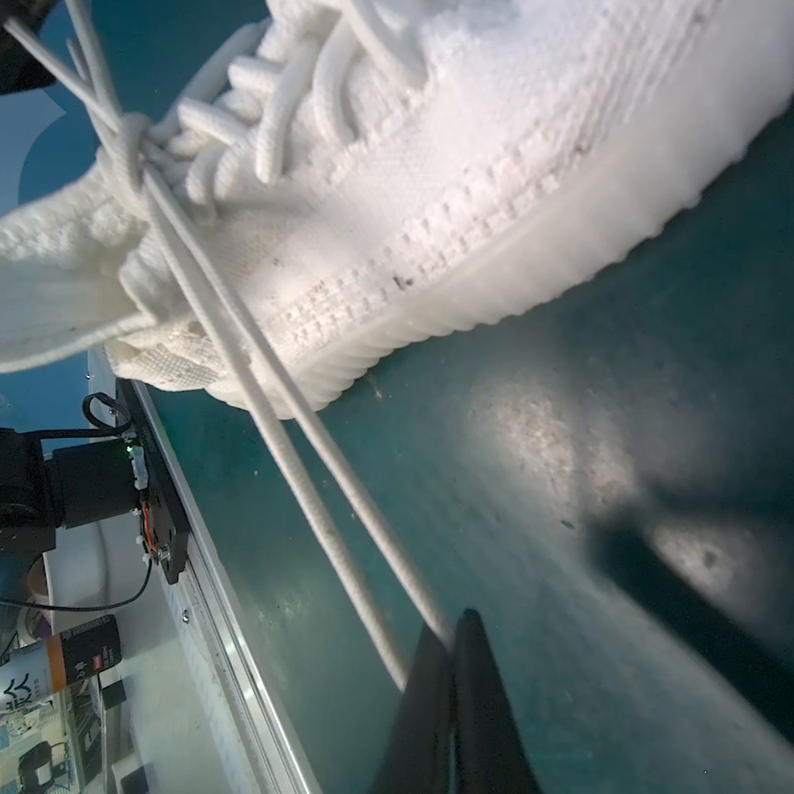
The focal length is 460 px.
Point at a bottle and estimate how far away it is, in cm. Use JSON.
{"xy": [81, 652], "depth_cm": 61.2}
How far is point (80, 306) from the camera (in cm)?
12.1
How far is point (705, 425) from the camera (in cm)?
8.9
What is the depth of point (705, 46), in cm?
6.3
